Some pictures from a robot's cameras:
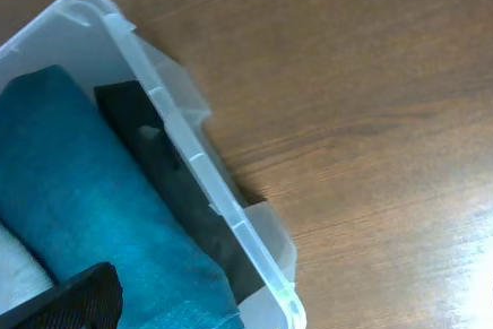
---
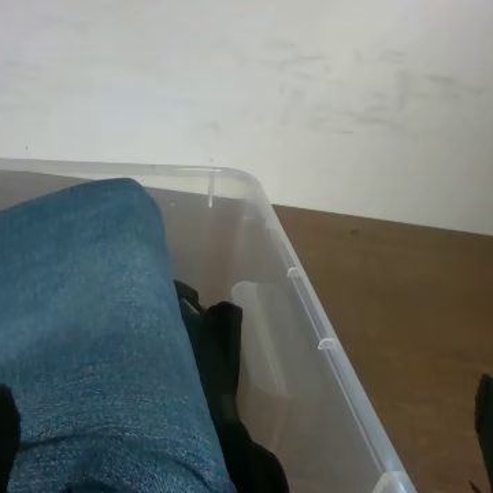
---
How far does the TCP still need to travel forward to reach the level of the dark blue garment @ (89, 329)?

6.1cm

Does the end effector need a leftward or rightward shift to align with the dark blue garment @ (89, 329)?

Left

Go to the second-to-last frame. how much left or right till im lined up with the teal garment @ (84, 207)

Left 14.4cm

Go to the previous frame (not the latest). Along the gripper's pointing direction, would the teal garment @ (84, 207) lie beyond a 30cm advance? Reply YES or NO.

NO

